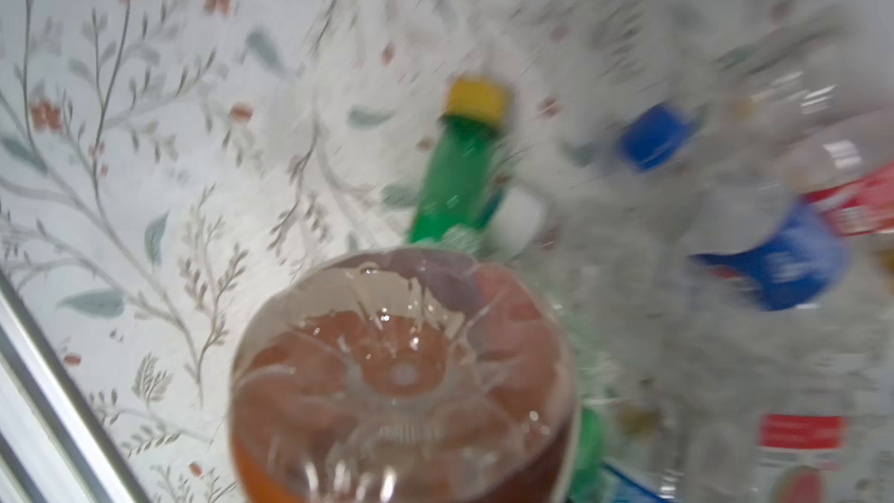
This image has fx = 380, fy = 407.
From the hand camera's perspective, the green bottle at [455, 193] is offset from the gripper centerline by 1.4 inches up.
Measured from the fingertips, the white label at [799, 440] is 9.5 inches away.
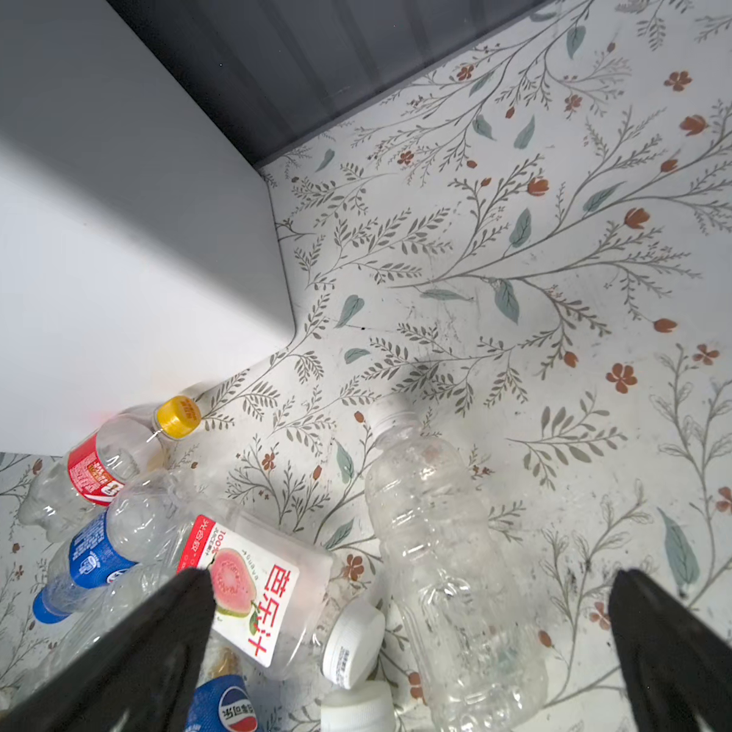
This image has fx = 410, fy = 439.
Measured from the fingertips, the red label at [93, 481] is 13.2 inches away.
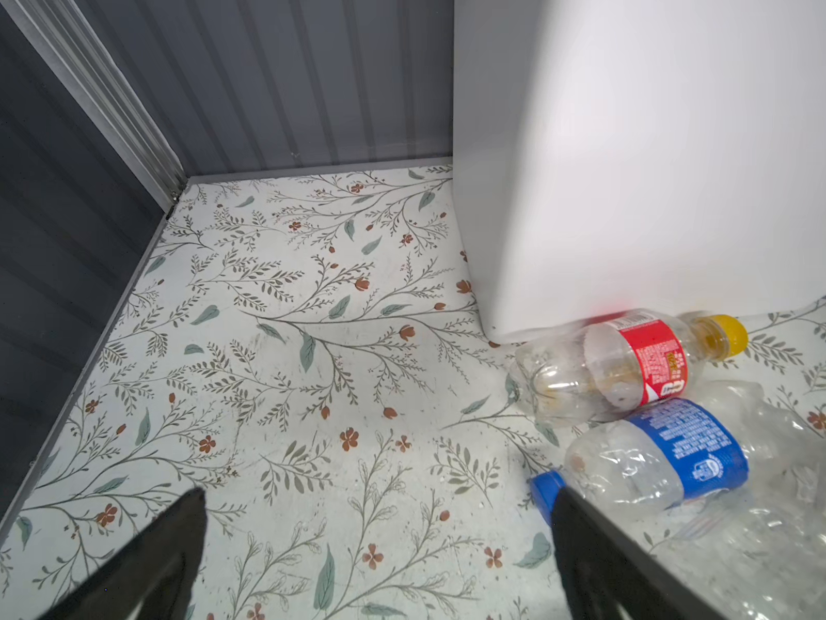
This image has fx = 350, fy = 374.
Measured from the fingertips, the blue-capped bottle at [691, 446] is 8.7 inches away.
